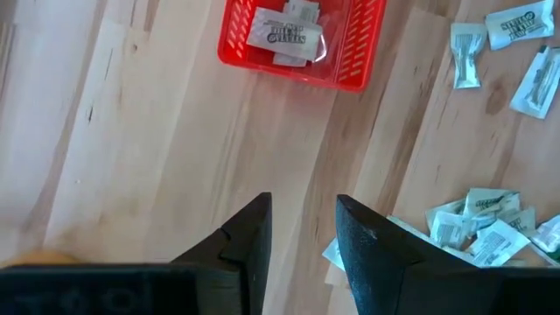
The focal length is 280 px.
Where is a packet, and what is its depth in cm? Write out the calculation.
Position in the image: (469, 33)
Edge pixels: (469, 24), (469, 87)
Span in pixels = 87 - 24 = 63 px
Physical span ~ 5.9 cm
Distance from the camera = focal length * physical span / span in pixels = 280 * 5.9 / 63 = 26.2 cm
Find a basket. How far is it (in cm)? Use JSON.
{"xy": [351, 17], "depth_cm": 24.8}
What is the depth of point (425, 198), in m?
0.275
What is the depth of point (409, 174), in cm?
27.3
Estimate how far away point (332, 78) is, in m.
0.256
